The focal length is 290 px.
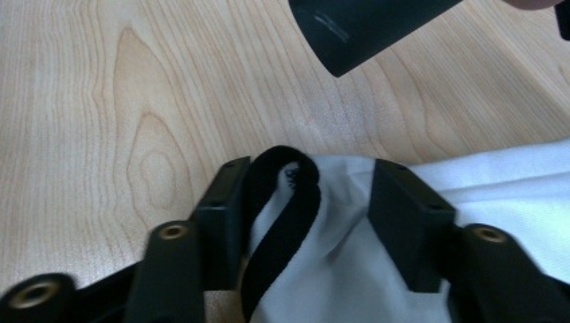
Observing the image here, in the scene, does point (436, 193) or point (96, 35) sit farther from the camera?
point (96, 35)

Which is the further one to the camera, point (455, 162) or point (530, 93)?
point (530, 93)

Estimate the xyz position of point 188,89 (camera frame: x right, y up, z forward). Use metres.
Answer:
(-0.044, 0.033, 0.135)

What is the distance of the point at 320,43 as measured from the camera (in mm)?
67

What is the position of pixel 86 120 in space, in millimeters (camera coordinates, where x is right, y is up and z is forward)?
(-83, 17, 121)

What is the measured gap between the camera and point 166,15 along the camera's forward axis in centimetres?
15.6

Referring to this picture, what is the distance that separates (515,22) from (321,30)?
7.90 inches

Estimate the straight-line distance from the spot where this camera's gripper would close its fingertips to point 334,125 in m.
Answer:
0.034

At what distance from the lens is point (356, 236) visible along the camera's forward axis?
0.093 meters

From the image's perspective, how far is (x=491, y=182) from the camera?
11.6cm

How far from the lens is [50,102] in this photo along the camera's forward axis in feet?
0.404

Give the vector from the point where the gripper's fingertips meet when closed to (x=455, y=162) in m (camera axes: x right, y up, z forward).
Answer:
(0.060, 0.006, 0.004)

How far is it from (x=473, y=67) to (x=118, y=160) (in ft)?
0.614

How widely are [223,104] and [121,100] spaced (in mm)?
44

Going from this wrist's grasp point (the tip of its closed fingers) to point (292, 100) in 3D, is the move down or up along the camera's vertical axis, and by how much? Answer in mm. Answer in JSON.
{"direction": "up", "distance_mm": 35}

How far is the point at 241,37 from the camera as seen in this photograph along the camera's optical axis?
155 millimetres

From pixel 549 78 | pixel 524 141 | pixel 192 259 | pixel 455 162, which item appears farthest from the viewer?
pixel 549 78

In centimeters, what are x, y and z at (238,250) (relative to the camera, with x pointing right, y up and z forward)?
(-1.2, -2.4, 7.8)

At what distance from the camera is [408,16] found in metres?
0.063

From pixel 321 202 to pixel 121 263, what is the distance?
0.070m

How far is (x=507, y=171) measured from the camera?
0.125 meters

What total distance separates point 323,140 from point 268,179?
4.2 centimetres

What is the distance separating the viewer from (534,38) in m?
0.185

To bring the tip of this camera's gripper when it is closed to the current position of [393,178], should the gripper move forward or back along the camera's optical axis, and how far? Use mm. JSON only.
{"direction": "back", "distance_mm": 32}

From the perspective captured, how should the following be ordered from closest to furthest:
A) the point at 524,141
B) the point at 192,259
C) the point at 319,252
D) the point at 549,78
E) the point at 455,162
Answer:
the point at 192,259 < the point at 319,252 < the point at 455,162 < the point at 524,141 < the point at 549,78

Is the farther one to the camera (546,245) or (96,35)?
(96,35)

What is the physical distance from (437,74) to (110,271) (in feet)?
0.575
